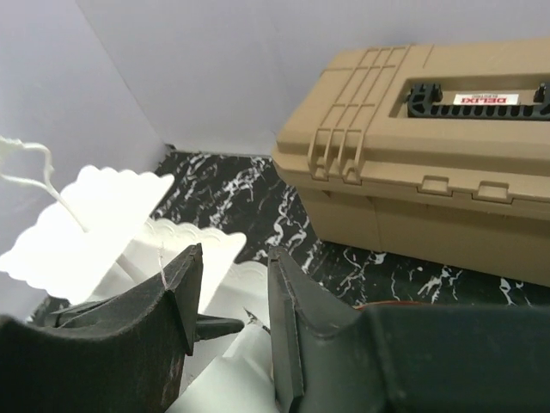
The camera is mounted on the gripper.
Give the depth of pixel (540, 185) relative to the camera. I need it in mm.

Roughly 332mm.

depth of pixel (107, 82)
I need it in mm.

Estimated at 808mm.

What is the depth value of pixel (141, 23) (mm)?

It's 714mm away.

